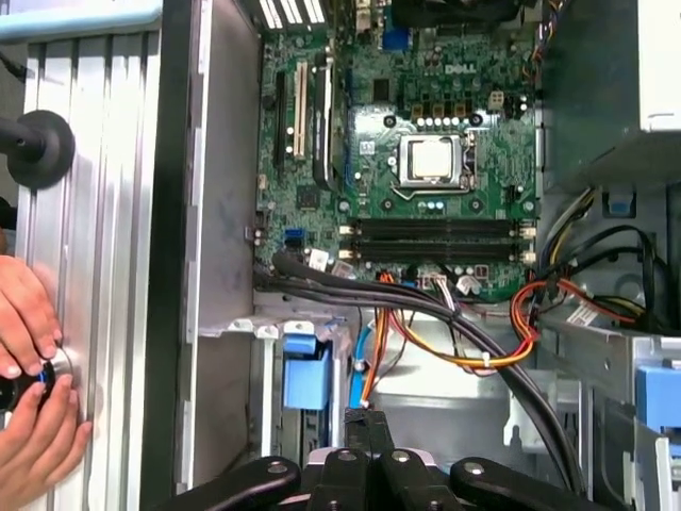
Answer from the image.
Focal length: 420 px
Query: In three-dimensional space, how far apart are pixel x=345, y=482 and pixel x=98, y=388 in cm? Leave out the unit.
Result: 41.1
Query: How far back from the lens is pixel x=100, y=154 in cm? Leave out the unit.
Result: 43.2
Query: If you measured straight from pixel x=100, y=154 to pixel x=432, y=136 with a ruler, what would you get in cm? Leave out the unit.
Result: 33.5
Query: How far does pixel x=345, y=482 lie from the point of view of this shot in cm? Leave out the unit.
Result: 9.8
Query: Is the separation between pixel x=295, y=229 and the camera under 20 centimetres? Answer yes or no.
Result: no
